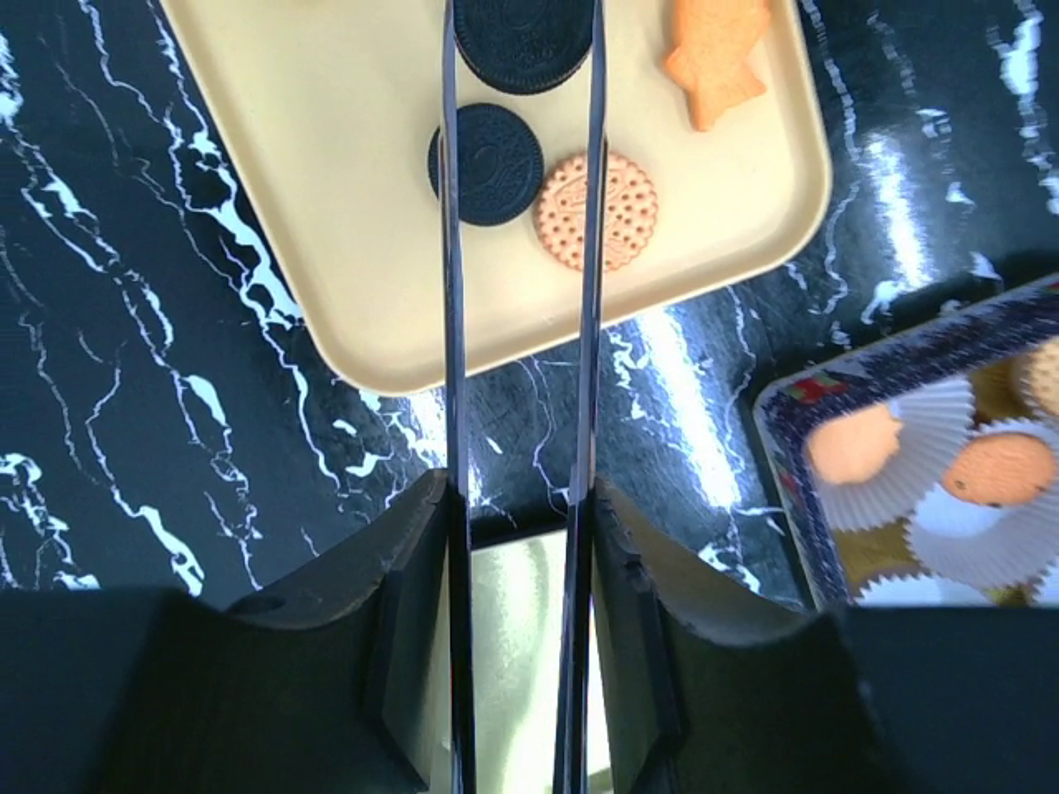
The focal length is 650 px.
To slide the yellow tray @ (321,90) away from the centre of the photo, which side of it should I push, right or left?
right
Which way in the image would the speckled brown cookie @ (1005,470) need to slide to cover the round orange cookie @ (631,191), right or left?
left
If I add a logo on one half, which half keeps it off the part of the yellow tray @ (321,90), left or right?
right
Ranked by vertical place in the image, with rank 1 nearest the top edge, which of the speckled brown cookie @ (1005,470) or the black cookie @ (498,149) has the lower-numbered rank?
the black cookie
Measuring in pixels up from the bottom edge of the photo, is the speckled brown cookie @ (1005,470) at a greater height than the black cookie @ (498,149)?
no
